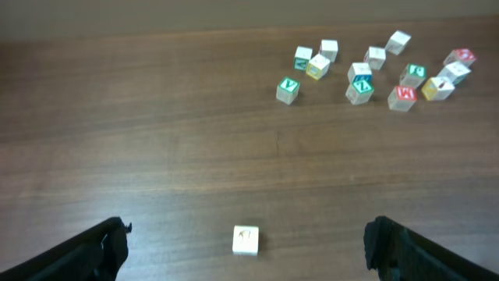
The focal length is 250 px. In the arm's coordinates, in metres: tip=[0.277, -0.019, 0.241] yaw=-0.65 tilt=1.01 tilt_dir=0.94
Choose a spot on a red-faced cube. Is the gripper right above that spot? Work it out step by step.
Red-faced cube: at (402, 98)
Going straight down, the gripper lands at: (252, 277)
Error right in the image ≈ 0.249 m
Error up in the image ≈ 0.262 m
Image right, in the arm's axes = (cos(yaw), sin(yaw)) = (cos(-0.65), sin(-0.65)) = (0.796, -0.605)
Image up, in the arm's axes = (-sin(yaw), cos(yaw)) = (0.605, 0.796)
Move = error right * image right + error up * image up = 0.249 * (0.796, -0.605) + 0.262 * (0.605, 0.796) = (0.357, 0.058) m
Goal = tip + move = (0.277, -0.019) + (0.357, 0.058) = (0.634, 0.039) m
Length of the move = sqrt(0.357^2 + 0.058^2) = 0.362 m
Lined up (within 0.02 m)? 0.362 >= 0.02, so no
